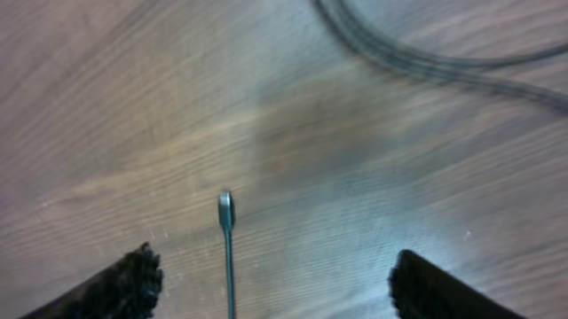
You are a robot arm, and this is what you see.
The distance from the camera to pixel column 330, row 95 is 19cm.
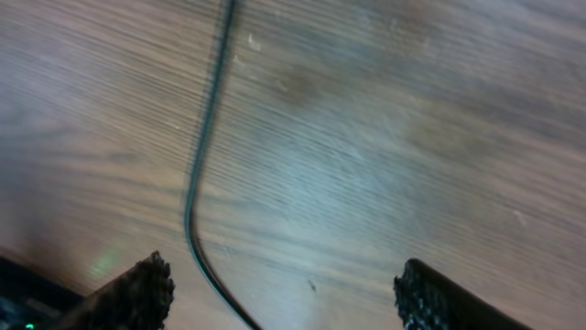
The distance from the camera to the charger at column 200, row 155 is 15cm.
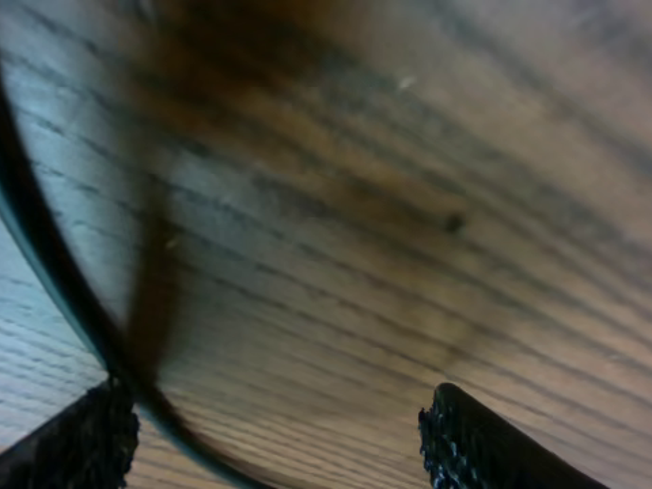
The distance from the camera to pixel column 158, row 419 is 11cm.
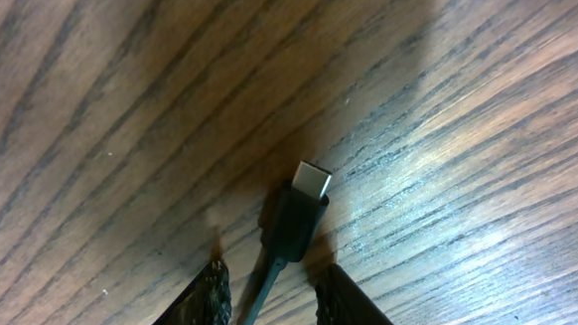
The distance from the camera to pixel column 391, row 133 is 8cm.
